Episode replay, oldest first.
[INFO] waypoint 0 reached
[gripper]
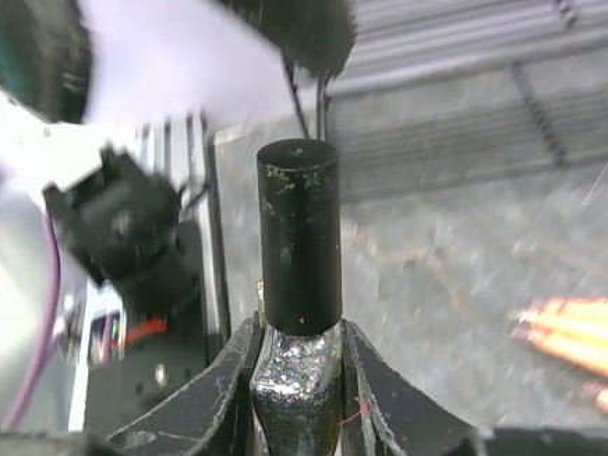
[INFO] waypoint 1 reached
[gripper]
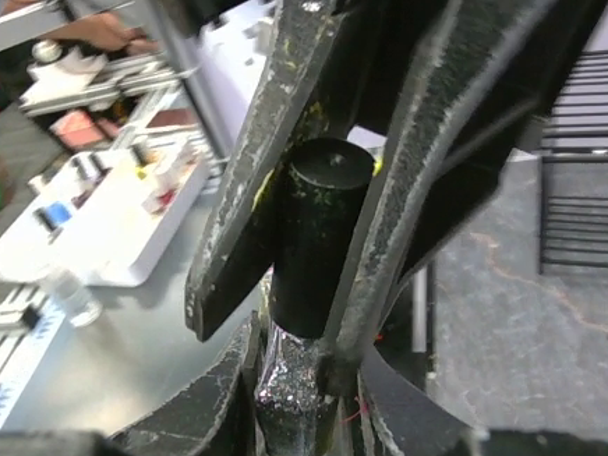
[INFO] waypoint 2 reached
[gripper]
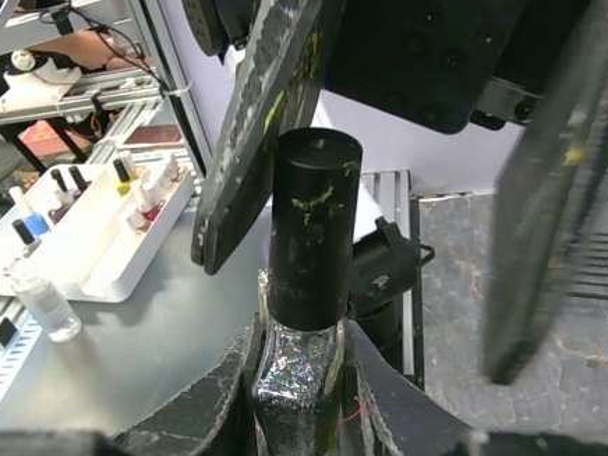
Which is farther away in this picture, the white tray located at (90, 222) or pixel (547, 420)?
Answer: the white tray located at (90, 222)
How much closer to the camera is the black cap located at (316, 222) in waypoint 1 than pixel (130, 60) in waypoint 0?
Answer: 57.0 cm
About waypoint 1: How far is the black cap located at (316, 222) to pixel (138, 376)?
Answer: 56.7 cm
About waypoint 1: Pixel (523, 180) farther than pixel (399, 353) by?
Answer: 13.5 cm
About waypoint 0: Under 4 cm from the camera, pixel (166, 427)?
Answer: no
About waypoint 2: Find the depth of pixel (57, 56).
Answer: 125.2 cm
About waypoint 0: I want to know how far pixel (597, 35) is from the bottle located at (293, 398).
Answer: 65.5 cm
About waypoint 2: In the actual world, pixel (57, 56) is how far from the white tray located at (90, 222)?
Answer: 63.9 cm
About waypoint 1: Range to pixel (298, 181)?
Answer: 8.8 cm
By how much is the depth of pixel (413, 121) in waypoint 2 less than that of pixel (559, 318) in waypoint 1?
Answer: 35.8 cm
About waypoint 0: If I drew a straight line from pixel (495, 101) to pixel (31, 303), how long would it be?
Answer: 51.5 cm
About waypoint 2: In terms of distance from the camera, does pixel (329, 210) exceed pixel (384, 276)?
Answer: no
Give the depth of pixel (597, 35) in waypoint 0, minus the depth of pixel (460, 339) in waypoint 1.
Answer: 8.9 cm
